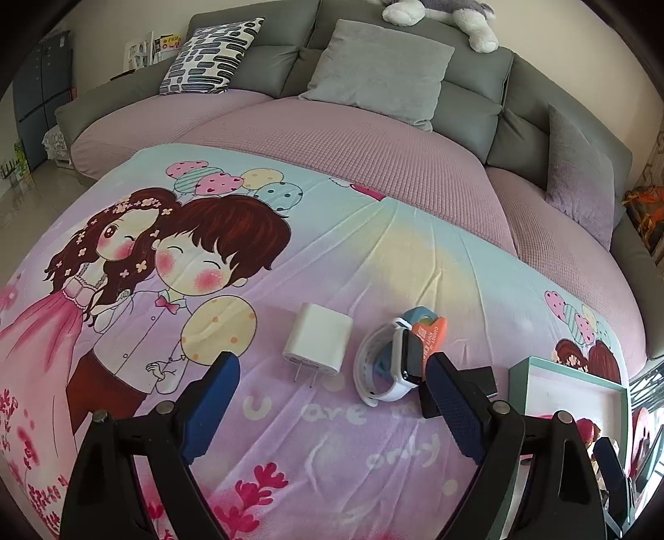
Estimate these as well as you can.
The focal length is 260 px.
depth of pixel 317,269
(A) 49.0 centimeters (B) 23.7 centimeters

B

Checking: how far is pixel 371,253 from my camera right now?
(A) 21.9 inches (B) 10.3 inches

B

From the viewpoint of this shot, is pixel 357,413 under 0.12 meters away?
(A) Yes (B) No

B

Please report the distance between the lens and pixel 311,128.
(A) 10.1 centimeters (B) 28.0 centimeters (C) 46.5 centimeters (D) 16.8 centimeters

C

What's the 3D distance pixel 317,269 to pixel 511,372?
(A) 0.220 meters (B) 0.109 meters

A

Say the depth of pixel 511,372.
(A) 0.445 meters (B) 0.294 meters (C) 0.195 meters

C

